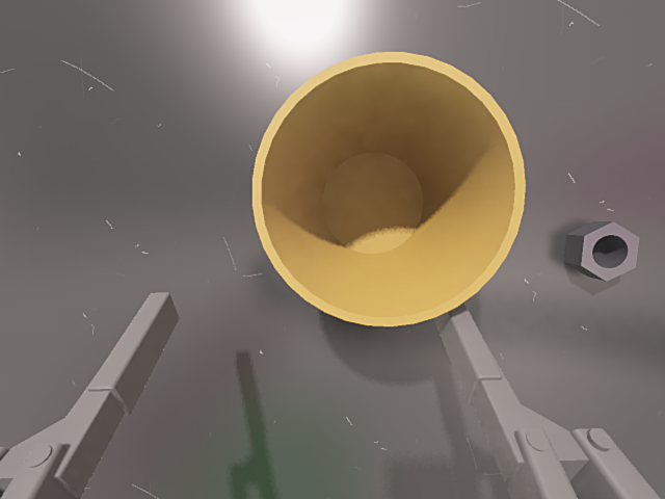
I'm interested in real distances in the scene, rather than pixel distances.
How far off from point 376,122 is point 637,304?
0.17m

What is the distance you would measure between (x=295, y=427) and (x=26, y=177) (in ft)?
0.71

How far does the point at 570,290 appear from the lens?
0.575 feet

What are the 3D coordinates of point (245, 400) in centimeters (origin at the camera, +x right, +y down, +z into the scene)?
(-5.2, 9.1, 19.4)

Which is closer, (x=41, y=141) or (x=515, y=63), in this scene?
(x=515, y=63)

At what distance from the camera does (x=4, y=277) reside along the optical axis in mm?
197

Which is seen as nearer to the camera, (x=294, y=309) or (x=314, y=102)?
(x=314, y=102)

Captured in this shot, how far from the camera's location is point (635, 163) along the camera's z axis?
167 millimetres

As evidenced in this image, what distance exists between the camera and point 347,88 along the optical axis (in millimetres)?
109

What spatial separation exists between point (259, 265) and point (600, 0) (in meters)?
0.22

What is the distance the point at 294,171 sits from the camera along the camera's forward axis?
0.13m

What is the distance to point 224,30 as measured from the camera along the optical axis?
0.570 feet

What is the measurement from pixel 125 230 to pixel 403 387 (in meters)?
0.19

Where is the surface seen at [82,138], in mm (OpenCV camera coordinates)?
(-143, -63, 185)

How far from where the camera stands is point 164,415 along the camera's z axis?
19.9 cm

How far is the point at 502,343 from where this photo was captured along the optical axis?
181 mm

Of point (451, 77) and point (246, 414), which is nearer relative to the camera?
point (451, 77)

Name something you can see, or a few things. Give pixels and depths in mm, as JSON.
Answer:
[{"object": "nut", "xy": [614, 254], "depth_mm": 166}, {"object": "cup", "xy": [389, 188], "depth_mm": 172}]
